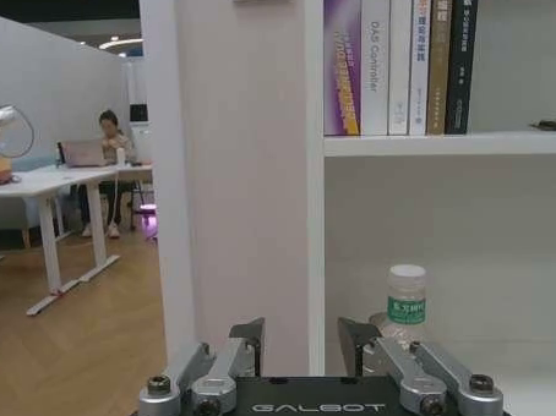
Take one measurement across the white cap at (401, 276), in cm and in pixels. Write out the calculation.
Physical size ≈ 3.9 cm
Opposite edges: (388, 276), (425, 276)
Apparent size = 425 − 388 = 37 px
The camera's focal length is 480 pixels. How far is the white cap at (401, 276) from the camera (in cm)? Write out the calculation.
Distance = focal length × physical size / apparent size = 480 × 3.9 / 37 = 50.6 cm
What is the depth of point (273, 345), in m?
0.822
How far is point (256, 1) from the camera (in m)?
0.700
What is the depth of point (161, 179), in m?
0.759
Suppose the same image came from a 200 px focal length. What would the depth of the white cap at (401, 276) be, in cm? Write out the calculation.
Distance = focal length × physical size / apparent size = 200 × 3.9 / 37 = 21.1 cm
